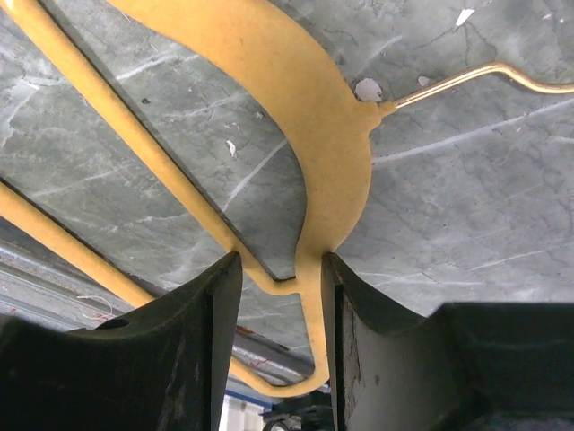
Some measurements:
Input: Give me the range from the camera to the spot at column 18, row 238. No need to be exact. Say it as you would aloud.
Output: Fifteen centimetres.
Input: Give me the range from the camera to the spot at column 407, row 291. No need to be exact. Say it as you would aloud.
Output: Eighteen centimetres.
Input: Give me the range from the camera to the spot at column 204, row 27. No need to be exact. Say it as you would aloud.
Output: Nine centimetres.
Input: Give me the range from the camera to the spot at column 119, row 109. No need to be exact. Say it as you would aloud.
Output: Ten centimetres.
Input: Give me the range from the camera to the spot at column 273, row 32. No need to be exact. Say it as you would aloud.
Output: Nine centimetres.
